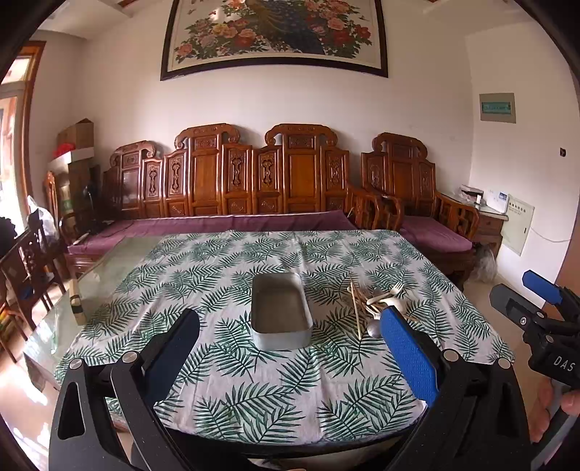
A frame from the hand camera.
Query: What's the 3D distance the surface at (157, 320) to the surface at (144, 172)?
A) 1513 millimetres
B) 877 millimetres
Result: A
Query: The surface at (355, 364) or the surface at (144, 172): which one is nearer the camera?
A) the surface at (144, 172)
B) the surface at (355, 364)
Result: B
Query: What's the distance to the surface at (203, 331) from the camera position?
A) 228 millimetres
B) 446 millimetres
C) 871 millimetres
D) 1701 millimetres
Result: B
Query: Guess how far the surface at (232, 101) is from the lens.
A) 1345 millimetres
B) 4910 millimetres
C) 3189 millimetres
D) 2071 millimetres
Result: A
Query: Is the surface at (322, 107) nearer to the camera than the surface at (157, 320), or the other way round?
A) the surface at (322, 107)
B) the surface at (157, 320)
Result: B
Query: Estimate the camera's range to the surface at (258, 348).
A) 596 millimetres
B) 410 millimetres
Result: B
